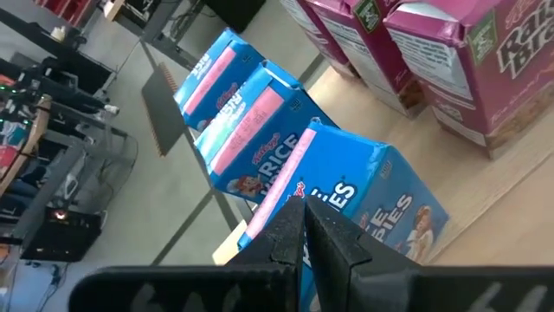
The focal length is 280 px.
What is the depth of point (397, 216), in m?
0.136
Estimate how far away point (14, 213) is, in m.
2.892
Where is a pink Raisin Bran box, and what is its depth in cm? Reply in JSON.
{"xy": [476, 44], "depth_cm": 10.3}
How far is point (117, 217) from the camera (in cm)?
270.6
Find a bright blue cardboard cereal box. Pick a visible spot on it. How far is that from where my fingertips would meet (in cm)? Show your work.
Where the fingertips would meet: pixel (305, 207), depth ≈ 11.0 cm
Bright blue cardboard cereal box: pixel (223, 68), depth ≈ 19.3 cm
Forward = object depth - fingertip depth = 19.3 - 11.0 = 8.3 cm
Right of the fingertips ≈ -4.9 cm
Down from the fingertips ≈ -8.1 cm
Straight-line distance = sqrt(forward^2 + right^2 + down^2) = sqrt(8.3^2 + (-4.9)^2 + (-8.1)^2) = 12.6 cm
